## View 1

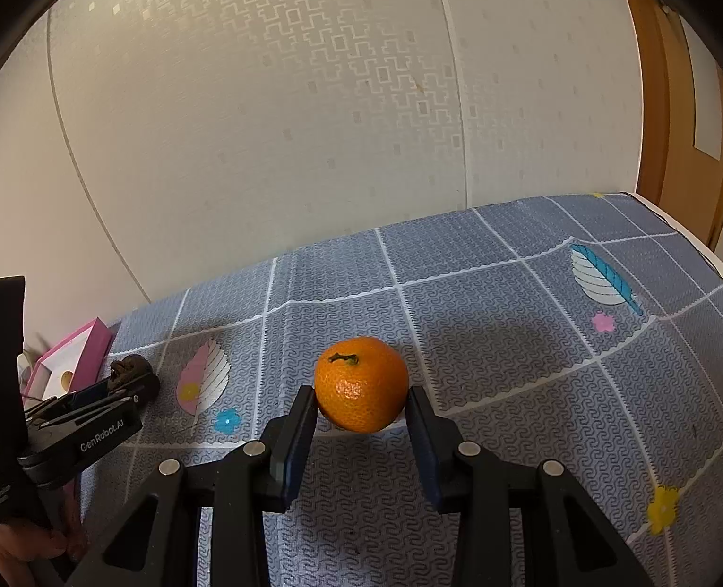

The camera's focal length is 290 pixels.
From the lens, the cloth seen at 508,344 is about 15 cm away.
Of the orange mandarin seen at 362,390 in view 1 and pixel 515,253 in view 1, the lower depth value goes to the orange mandarin seen at 362,390 in view 1.
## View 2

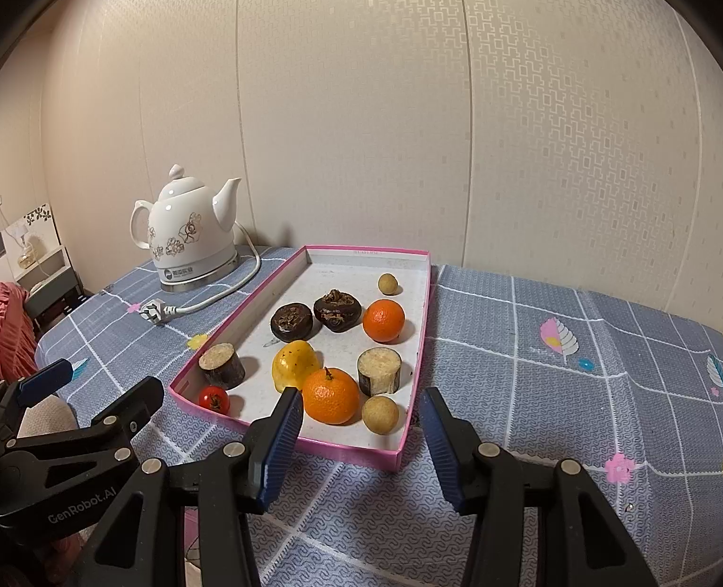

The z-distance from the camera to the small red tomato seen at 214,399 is 19 cm.
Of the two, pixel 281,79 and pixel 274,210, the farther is pixel 274,210.
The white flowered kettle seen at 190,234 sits 37 cm from the camera.
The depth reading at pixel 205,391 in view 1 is 17 cm.
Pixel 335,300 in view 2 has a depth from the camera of 30 cm.
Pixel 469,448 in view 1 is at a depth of 7 cm.
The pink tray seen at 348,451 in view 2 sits 15 cm from the camera.
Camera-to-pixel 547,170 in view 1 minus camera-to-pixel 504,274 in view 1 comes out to 7 cm.
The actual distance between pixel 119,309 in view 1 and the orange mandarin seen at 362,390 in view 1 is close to 36 cm.
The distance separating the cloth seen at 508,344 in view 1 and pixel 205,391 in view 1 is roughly 20 cm.
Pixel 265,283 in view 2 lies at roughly 34 cm from the camera.
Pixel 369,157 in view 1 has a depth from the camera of 25 cm.
